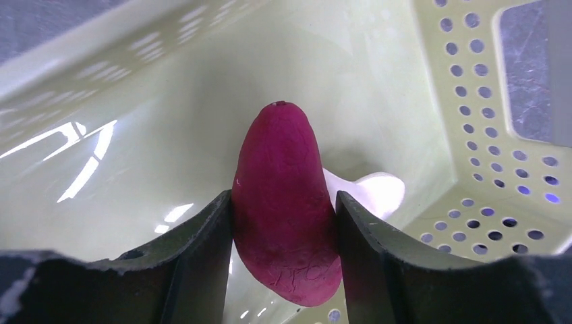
[request] Say the depth of the point at (394, 205). (Unit: millimeters) Return JSON.
[reply] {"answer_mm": 193}
[request] What's the depth to the point at (220, 210) in millimeters? Return JSON.
[reply] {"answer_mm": 108}
[request] In this picture, how far from the camera is the point at (266, 37) in millimeters? Return JSON.
[reply] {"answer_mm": 153}
